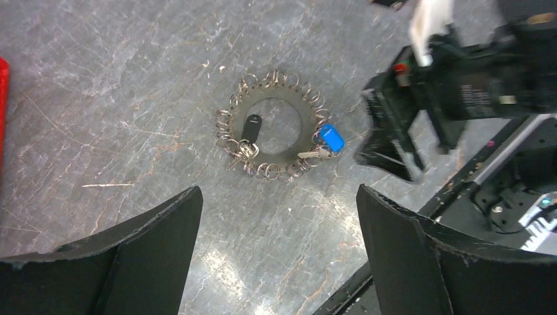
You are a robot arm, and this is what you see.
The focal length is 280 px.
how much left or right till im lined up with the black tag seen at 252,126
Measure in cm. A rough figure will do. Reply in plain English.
4cm to the left to line up with the black tag seen at 252,126.
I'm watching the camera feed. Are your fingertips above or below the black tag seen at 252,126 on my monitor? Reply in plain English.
The fingertips appear below the black tag seen at 252,126 in the image.
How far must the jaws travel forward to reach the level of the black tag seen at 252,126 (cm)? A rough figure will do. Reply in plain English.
Approximately 22cm.
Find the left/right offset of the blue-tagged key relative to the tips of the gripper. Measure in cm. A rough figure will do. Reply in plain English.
Approximately 7cm to the right.
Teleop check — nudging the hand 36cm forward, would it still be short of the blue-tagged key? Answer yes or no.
no
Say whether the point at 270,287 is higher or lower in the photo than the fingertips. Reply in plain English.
In the photo, the point at 270,287 appears lower than the fingertips.
